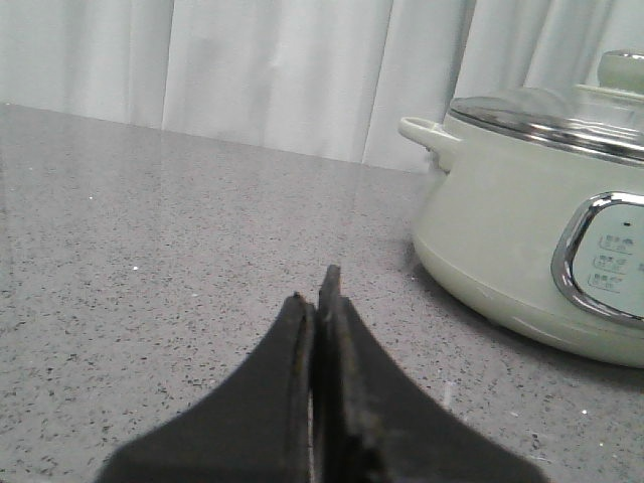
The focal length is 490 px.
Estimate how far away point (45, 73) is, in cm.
74.7
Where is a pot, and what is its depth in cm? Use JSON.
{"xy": [528, 230], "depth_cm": 29.8}
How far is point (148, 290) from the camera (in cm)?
31.7
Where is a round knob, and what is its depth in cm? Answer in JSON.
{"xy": [620, 70], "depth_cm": 34.6}
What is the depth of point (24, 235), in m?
0.360
